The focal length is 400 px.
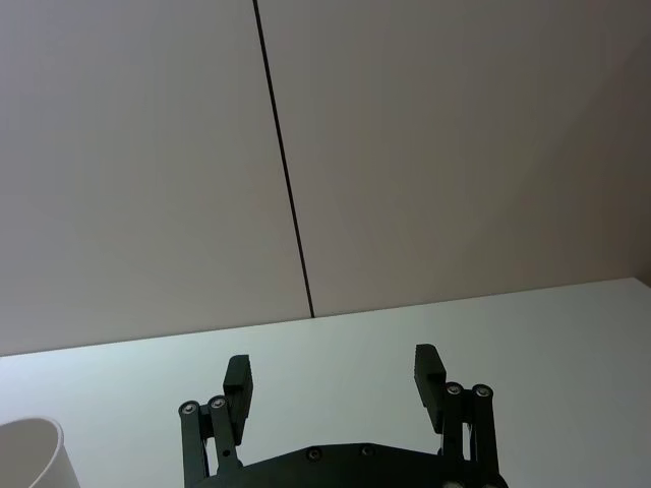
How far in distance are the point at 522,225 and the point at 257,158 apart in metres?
0.33

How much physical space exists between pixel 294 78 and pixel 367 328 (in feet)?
1.01

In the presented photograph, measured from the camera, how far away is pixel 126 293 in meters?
0.53

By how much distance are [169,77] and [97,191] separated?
16.4 centimetres

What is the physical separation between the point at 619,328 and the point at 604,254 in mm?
103

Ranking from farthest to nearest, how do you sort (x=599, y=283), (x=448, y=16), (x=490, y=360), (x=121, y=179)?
(x=599, y=283) → (x=121, y=179) → (x=490, y=360) → (x=448, y=16)

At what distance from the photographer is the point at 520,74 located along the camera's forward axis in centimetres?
41.2

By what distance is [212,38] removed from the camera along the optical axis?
1.328 ft

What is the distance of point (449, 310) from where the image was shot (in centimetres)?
51.8

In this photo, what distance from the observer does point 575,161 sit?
45.0 cm

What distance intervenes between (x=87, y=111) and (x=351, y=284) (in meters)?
0.37

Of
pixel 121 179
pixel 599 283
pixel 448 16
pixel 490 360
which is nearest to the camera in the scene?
pixel 448 16

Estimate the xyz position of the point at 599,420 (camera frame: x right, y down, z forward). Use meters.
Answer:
(0.246, 0.157, 0.353)

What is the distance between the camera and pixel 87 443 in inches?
15.91

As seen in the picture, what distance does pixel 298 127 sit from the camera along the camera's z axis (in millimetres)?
442

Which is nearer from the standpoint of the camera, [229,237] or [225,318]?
[229,237]

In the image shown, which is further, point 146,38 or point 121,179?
point 121,179

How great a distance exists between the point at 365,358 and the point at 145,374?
0.27 meters

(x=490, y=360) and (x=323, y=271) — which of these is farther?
(x=323, y=271)

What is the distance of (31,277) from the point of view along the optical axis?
0.52m

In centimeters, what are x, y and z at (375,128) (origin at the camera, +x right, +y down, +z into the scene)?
(5.8, -12.7, 44.0)

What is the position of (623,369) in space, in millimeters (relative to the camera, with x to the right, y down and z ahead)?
(299, 125, 396)

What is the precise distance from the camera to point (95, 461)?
38.5 cm
